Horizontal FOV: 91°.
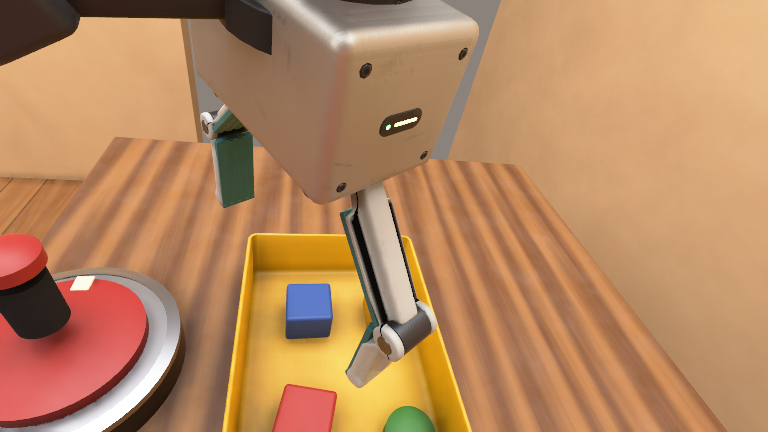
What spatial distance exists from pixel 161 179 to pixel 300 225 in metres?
0.23

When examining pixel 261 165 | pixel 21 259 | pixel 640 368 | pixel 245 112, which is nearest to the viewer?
pixel 245 112

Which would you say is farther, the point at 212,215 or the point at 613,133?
the point at 613,133

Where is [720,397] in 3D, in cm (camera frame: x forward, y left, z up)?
(76.4, -67.9, -36.6)

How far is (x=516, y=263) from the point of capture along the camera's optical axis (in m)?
0.60

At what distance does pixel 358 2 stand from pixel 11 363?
398 millimetres

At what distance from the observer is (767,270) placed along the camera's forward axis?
695mm

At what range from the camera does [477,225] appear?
65.4 centimetres

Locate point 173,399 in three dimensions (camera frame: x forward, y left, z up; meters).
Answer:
(0.360, 0.200, -0.174)

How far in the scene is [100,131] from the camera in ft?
5.21

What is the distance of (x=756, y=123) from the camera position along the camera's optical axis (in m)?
0.72

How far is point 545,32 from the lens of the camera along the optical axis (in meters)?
1.32

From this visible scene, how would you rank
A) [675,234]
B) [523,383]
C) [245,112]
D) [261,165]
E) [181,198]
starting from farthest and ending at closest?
[675,234] > [261,165] > [181,198] > [523,383] > [245,112]

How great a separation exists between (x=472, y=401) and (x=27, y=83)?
6.207 ft

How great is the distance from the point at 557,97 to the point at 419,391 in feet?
3.80

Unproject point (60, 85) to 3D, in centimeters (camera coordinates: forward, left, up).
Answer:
(144.8, 123.7, 49.9)

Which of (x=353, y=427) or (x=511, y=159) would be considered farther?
(x=511, y=159)

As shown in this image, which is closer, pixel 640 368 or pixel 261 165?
pixel 640 368

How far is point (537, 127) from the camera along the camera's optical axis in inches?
53.17

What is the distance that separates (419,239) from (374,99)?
19.60 inches

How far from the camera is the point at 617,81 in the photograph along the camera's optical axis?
40.38 inches

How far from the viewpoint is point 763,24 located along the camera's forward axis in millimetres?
711

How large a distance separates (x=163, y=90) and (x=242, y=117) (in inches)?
65.97
